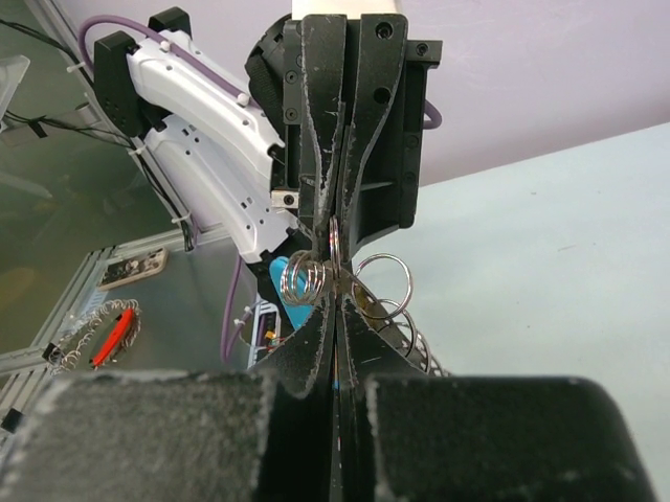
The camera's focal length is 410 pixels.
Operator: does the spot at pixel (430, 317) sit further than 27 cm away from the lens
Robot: Yes
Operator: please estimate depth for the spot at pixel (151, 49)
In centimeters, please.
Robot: Approximately 38.6 cm.
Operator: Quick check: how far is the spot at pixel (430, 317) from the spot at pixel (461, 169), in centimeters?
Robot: It's about 39.5 cm.
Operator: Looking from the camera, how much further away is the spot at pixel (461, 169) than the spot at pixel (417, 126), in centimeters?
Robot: Approximately 62.7 cm.
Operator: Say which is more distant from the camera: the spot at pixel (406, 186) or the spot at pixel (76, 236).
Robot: The spot at pixel (76, 236), I'd say.
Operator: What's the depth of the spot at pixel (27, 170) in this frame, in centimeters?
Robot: It's roughly 95.6 cm from the lens.
